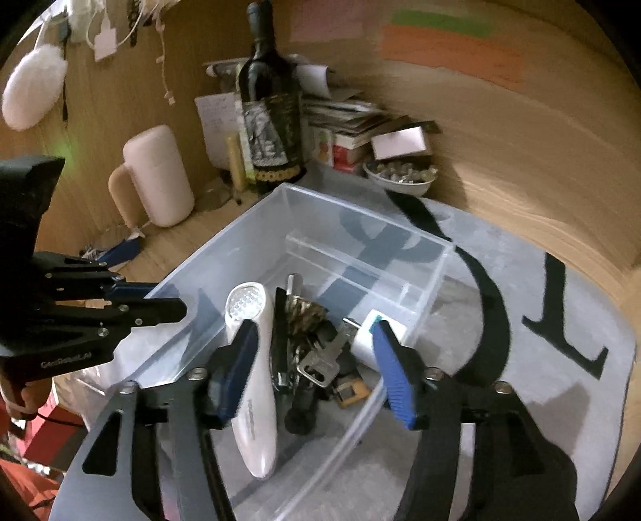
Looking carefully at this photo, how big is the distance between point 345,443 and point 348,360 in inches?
3.26

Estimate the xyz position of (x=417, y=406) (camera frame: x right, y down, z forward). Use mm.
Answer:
(32, 44, 64)

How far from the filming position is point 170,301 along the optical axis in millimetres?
150

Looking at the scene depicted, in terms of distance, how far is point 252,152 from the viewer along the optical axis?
29.0cm

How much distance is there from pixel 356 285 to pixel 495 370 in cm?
16.0

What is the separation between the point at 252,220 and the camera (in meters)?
0.213

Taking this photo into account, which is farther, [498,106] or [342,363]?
[498,106]

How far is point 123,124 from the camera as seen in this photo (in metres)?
0.245

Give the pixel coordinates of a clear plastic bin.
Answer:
[224,249]

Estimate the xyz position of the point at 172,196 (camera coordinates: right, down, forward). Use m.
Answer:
(-0.213, -0.104, 0.320)

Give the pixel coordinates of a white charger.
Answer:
(367, 341)

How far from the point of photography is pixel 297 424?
0.445 ft

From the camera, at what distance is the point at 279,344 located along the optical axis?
0.175 meters

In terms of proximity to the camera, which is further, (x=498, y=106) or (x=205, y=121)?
(x=205, y=121)

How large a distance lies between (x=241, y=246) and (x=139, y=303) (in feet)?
0.348

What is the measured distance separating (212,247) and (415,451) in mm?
222

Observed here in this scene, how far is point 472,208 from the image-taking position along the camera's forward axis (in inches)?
13.31

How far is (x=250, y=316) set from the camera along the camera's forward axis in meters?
0.177

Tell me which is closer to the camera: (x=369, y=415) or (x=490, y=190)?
(x=369, y=415)
